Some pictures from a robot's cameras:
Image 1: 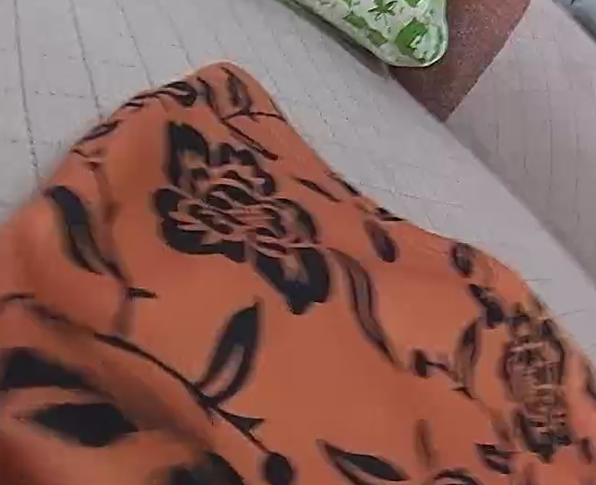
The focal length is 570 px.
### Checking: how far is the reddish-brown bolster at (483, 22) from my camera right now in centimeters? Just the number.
59.3

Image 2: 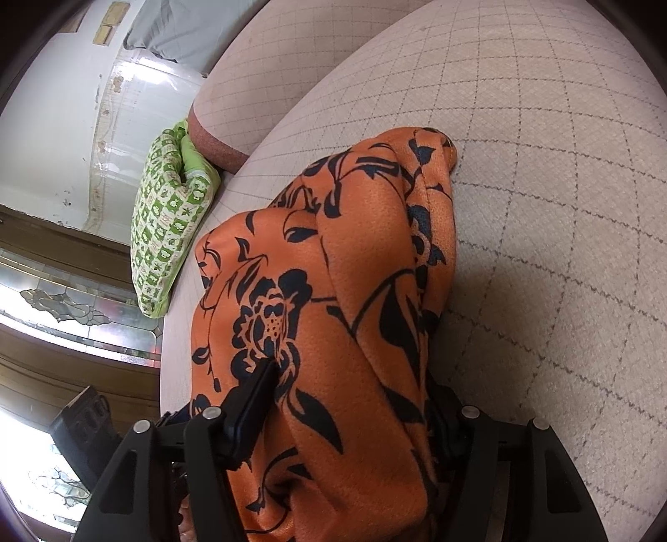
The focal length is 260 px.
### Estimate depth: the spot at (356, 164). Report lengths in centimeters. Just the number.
10.6

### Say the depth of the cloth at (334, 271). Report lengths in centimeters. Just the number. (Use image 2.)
9.1

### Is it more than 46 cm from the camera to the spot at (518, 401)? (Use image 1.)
no

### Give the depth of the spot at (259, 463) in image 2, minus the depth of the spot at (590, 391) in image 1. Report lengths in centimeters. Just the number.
-20.6

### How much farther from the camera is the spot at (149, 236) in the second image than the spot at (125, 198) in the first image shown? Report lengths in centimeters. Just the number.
37.3

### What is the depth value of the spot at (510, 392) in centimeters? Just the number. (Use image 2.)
8.1

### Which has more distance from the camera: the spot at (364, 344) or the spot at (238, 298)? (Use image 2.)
spot at (238, 298)

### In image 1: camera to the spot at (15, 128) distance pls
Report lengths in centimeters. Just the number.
19.4

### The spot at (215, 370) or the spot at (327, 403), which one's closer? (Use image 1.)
spot at (215, 370)

